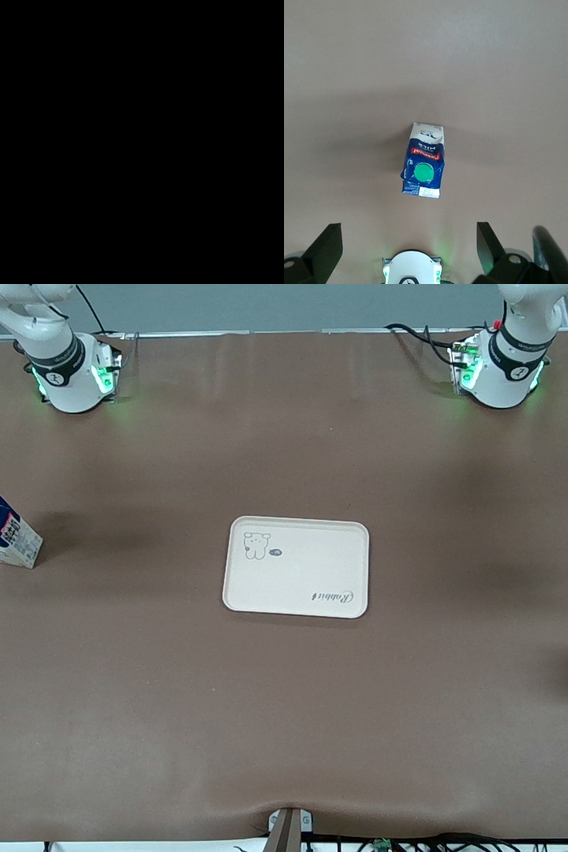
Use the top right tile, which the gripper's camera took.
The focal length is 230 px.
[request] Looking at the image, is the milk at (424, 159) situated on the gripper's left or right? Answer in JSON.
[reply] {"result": "right"}
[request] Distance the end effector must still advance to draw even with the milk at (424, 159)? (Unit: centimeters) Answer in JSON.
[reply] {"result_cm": 24.7}
